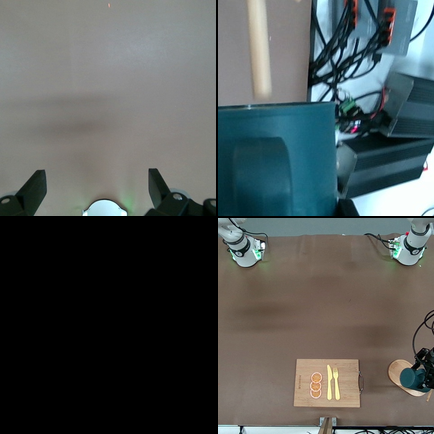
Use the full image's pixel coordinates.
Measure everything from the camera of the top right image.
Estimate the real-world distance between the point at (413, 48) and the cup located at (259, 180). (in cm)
57.7
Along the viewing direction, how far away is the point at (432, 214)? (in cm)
107.8
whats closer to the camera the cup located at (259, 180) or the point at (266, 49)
cup located at (259, 180)
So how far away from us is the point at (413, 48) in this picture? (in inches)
24.4
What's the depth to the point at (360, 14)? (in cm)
44.1
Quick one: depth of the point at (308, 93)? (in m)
0.503
